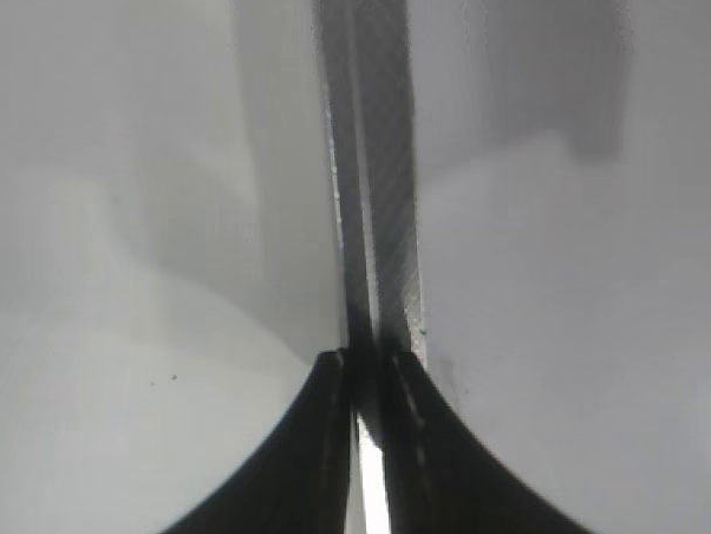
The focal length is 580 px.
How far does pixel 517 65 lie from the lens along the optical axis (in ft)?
0.411

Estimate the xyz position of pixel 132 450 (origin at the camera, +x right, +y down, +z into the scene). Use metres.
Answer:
(-0.053, 0.044, 0.143)

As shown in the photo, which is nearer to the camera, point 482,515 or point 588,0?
point 482,515

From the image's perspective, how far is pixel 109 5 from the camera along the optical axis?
0.115 meters

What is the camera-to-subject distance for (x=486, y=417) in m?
0.149

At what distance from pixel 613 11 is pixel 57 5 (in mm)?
115

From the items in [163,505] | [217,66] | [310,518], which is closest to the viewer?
[310,518]

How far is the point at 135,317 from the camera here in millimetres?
134

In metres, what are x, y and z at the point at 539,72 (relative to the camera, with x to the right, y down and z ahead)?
(0.040, -0.043, 0.126)

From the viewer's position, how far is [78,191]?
12.5cm

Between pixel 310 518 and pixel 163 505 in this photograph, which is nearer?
pixel 310 518

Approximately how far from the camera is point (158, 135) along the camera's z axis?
12.3 cm

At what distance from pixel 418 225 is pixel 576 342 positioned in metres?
0.051

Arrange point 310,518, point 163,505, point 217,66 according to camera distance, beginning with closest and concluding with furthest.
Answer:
point 310,518 < point 217,66 < point 163,505

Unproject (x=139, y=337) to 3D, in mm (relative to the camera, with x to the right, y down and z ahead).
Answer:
(-49, 16, 135)

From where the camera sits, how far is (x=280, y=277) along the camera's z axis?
135mm

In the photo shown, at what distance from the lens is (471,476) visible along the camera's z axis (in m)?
0.076

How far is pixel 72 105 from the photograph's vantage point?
120 millimetres

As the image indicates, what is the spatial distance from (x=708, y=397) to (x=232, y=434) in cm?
12.2

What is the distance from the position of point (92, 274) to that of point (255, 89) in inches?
2.15

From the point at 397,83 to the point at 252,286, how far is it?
5.6cm

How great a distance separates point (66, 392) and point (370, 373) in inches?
2.79
